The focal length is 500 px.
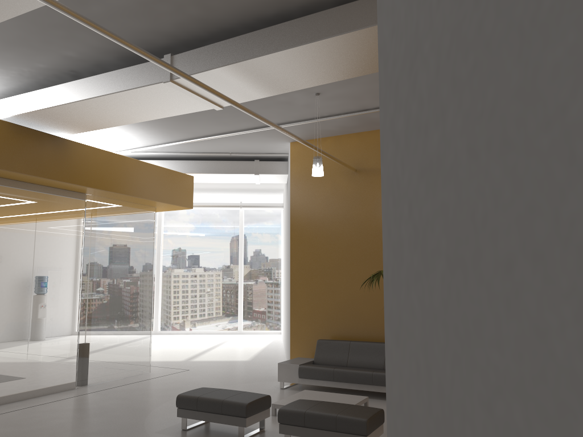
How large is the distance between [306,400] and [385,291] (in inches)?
177

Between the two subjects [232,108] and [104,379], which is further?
[104,379]

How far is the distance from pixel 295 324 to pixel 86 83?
551 centimetres

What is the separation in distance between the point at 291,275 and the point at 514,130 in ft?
29.4

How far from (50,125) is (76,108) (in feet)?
3.39

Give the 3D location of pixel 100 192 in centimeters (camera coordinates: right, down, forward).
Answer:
(-327, -45, 863)

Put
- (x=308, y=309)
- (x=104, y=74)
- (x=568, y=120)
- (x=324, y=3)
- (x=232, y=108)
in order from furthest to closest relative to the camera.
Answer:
1. (x=308, y=309)
2. (x=232, y=108)
3. (x=104, y=74)
4. (x=324, y=3)
5. (x=568, y=120)

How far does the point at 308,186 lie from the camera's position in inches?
381

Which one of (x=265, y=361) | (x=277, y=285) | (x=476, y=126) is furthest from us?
(x=277, y=285)

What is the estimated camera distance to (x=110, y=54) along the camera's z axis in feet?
20.2

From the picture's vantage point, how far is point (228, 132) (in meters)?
9.31

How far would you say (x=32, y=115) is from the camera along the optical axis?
23.0 feet

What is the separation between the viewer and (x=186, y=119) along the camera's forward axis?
860 centimetres

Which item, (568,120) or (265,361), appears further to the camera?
(265,361)

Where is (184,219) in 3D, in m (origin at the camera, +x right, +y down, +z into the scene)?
(-3.76, 0.05, 17.78)

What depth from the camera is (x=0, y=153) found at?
6.95 metres

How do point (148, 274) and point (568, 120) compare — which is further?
point (148, 274)

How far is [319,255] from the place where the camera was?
940 centimetres

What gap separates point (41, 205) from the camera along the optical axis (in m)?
8.03

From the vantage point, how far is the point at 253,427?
614cm

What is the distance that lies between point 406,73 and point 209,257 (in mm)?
16682

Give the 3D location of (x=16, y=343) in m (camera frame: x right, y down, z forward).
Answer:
(-4.10, 1.86, 7.53)

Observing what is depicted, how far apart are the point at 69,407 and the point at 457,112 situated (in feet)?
24.9
